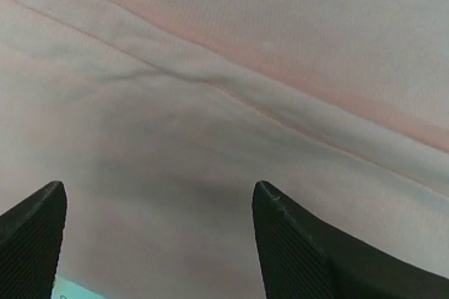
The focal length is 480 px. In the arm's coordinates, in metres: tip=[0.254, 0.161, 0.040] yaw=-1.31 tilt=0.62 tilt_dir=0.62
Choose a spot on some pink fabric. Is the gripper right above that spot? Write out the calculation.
Pink fabric: at (160, 21)
Going straight down, the gripper lands at: (177, 161)
Gap right in the picture ≈ -0.006 m
Gap up in the picture ≈ 0.050 m
Picture right, in the arm's axes = (cos(yaw), sin(yaw)) = (cos(-1.31), sin(-1.31)) = (0.258, -0.966)
Picture up, in the arm's axes = (-sin(yaw), cos(yaw)) = (0.966, 0.258)
Move = gap right × picture right + gap up × picture up = -0.006 × (0.258, -0.966) + 0.050 × (0.966, 0.258) = (0.047, 0.019) m
New position = tip + move = (0.254, 0.161) + (0.047, 0.019) = (0.301, 0.180) m
Length of the move = √(0.047² + 0.019²) = 0.051 m
Lined up (within 0.02 m)? 0.051 ≥ 0.02, so no
